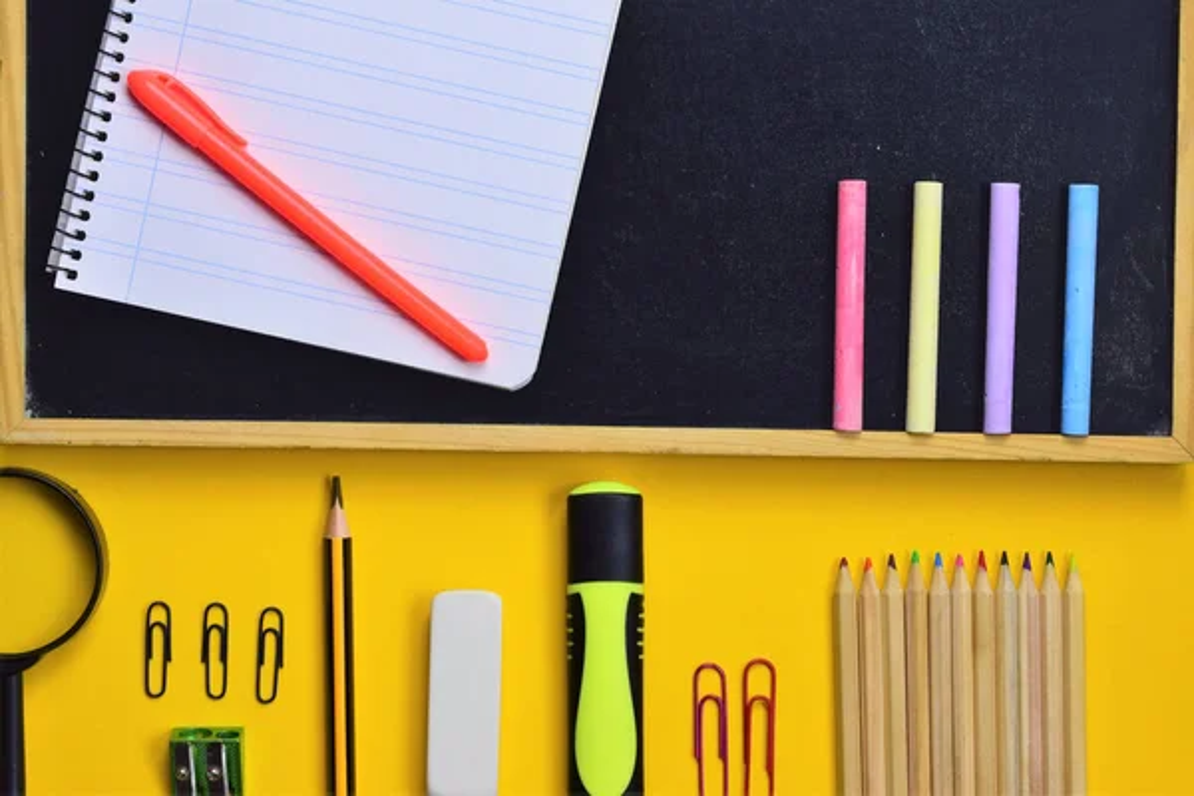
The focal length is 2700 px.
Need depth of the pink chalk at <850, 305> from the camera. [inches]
34 in.
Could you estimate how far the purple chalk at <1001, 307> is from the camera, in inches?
34 in.
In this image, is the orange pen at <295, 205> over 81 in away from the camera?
Nope.
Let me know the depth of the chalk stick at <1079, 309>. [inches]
34 in.
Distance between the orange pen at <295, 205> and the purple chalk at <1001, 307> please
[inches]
9 in.
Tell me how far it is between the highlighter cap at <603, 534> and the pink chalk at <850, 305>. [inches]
4 in.
